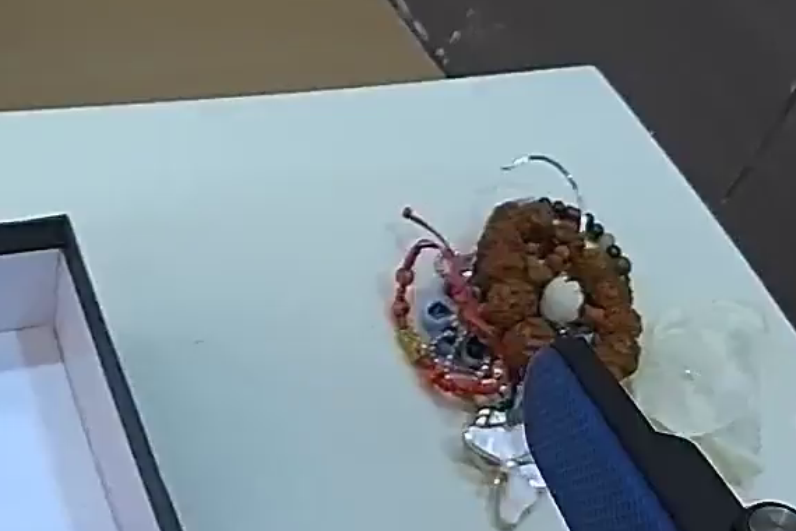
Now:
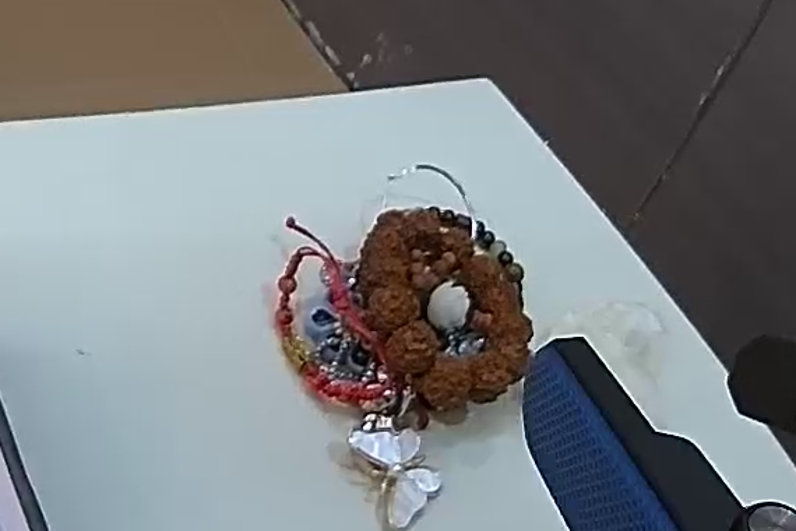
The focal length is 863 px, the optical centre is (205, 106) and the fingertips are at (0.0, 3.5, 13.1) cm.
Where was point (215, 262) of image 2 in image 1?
[332, 250]
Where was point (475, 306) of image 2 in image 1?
[587, 301]
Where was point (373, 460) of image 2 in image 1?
[487, 455]
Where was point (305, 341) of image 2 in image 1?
[421, 334]
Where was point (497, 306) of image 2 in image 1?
[609, 301]
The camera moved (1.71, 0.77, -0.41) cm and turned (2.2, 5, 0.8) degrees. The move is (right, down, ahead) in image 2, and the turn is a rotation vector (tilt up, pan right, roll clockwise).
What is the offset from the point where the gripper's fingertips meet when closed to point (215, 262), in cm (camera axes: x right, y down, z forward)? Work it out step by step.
Match in image 1: (332, 250)
Lens distortion: small
Corrected for the turn = (332, 250) rotated by (-2.2, -5, -0.8) degrees = (259, 282)
Shift in x = 259 - 215 = 44 px
Pixels from centre = 259 - 205 = 54 px
Depth = (focal length · move right - pixels from centre · move ahead) / shift = (863 · 1.71 - 54 · (-0.41)) / 44 = (1475.73 - (-22.14)) / 44 = 1497.87 / 44 = 34.0 cm
Right of the camera = (x - centre x) · depth / focal length = (215 - 205) · 34.0 / 863 = 0.4 cm
Down from the camera = (y - centre y) · depth / focal length = (262 - 106) · 34.0 / 863 = 6.1 cm
From the fingertips = (right, down, depth) - fingertips = (0.4, 6.1, 34.0) - (0.0, 3.5, 13.1) = (0.4, 2.6, 20.9) cm
Between the fingers? no
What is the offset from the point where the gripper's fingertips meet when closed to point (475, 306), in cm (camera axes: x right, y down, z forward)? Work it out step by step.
Match in image 1: (587, 301)
Lens distortion: too large to triangulate
Depth ≈ 33.4 cm
Right of the camera ≈ 11.0 cm
Down from the camera ≈ 8.2 cm
From the fingertips = (right, down, depth) - fingertips = (11.0, 8.2, 33.4) - (0.0, 3.5, 13.1) = (11.0, 4.7, 20.3) cm
Between the fingers? no
